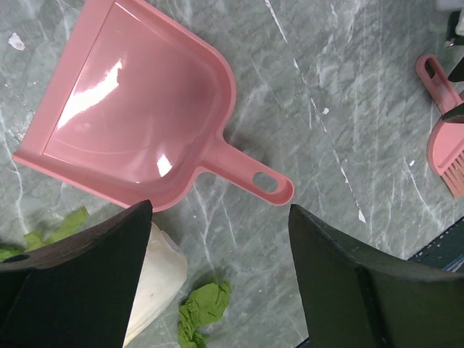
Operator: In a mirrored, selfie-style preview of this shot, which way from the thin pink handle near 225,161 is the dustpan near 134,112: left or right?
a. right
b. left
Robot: a.
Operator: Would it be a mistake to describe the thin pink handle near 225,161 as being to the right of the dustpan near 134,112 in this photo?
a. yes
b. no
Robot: b.
